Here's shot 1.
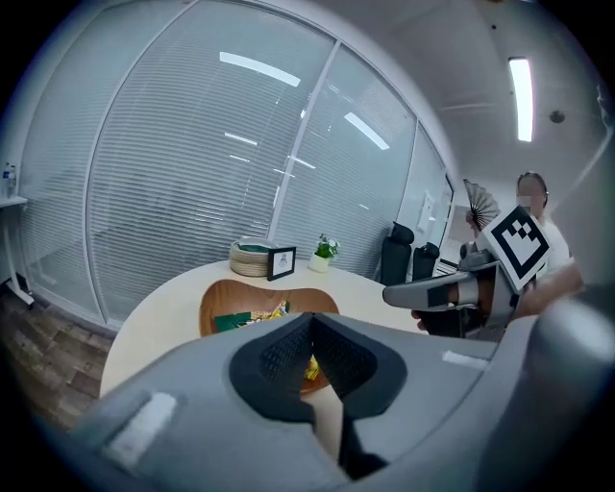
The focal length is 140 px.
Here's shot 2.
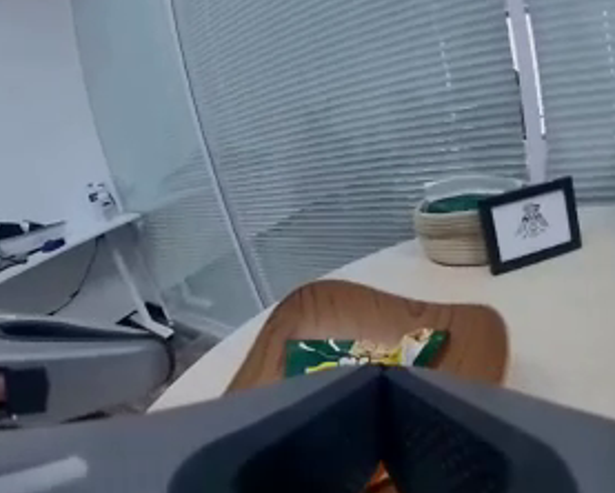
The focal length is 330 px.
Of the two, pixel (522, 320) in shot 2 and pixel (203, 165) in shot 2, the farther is pixel (203, 165) in shot 2.
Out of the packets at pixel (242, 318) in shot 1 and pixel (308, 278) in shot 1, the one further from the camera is pixel (308, 278) in shot 1.
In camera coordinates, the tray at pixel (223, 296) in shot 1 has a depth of 0.232 m.
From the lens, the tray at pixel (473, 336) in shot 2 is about 0.256 m away.
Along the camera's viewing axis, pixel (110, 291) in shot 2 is 2.058 m out.
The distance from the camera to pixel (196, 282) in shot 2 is 1.783 m.
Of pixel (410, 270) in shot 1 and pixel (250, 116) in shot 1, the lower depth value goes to pixel (250, 116) in shot 1.
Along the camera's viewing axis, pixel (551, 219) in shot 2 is 0.395 m out.
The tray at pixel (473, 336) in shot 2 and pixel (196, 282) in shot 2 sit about 1.691 m from each other.
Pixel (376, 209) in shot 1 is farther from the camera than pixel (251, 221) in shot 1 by 0.371 m.
